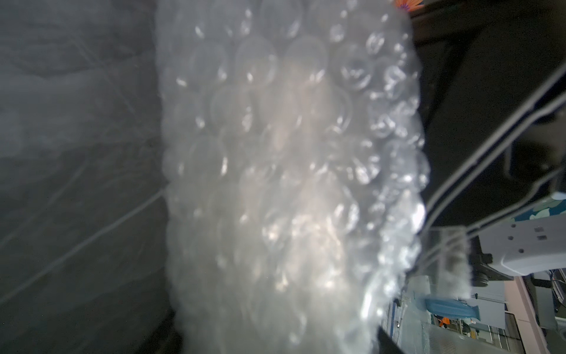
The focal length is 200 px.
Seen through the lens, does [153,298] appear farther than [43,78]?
Yes

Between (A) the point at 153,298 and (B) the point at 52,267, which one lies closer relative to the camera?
(B) the point at 52,267

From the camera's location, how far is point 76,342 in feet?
0.20

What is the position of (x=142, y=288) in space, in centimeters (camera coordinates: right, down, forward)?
(-5.0, 3.9, 7.5)

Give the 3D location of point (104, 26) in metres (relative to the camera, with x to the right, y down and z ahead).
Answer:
(-0.060, -0.050, 0.069)

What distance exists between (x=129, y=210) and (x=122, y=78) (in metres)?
0.04

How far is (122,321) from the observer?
0.07m

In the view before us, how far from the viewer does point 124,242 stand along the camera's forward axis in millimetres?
71

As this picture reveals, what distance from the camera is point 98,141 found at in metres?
0.07

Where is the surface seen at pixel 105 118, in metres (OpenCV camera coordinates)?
(-0.058, -0.019, 0.068)

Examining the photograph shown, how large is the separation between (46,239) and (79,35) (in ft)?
0.20

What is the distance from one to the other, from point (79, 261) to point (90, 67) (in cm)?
5.9

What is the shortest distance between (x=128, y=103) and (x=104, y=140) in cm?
1.6

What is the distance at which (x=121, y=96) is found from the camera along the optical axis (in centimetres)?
7.2

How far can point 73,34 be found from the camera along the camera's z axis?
6.3 centimetres

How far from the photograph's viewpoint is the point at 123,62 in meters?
0.07

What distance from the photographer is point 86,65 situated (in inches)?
2.55

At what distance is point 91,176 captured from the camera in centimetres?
6.4

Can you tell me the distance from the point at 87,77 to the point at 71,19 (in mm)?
17
